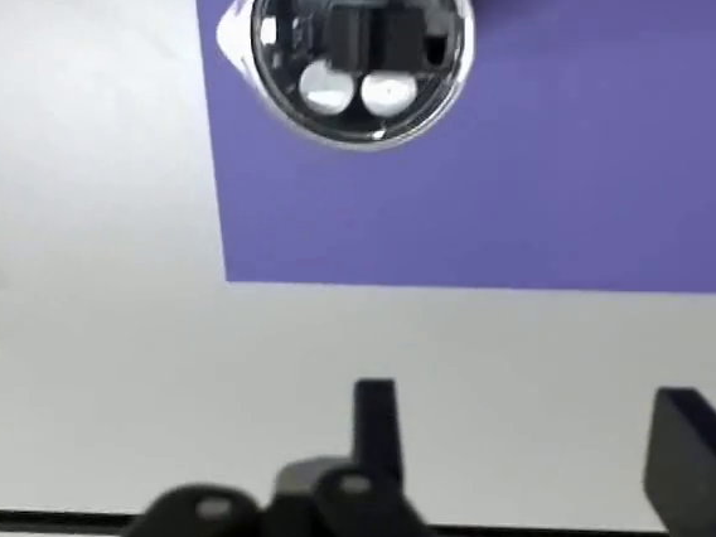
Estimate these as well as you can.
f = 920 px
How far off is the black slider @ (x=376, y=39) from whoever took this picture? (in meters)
Approximately 0.35 meters
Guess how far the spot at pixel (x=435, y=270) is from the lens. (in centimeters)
Approximately 49 centimeters
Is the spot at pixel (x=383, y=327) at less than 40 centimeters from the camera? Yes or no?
No
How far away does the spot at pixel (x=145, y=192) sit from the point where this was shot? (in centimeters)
Approximately 49 centimeters
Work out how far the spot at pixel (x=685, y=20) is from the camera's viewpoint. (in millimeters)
Approximately 425 millimeters
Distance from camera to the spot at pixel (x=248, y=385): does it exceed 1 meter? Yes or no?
No
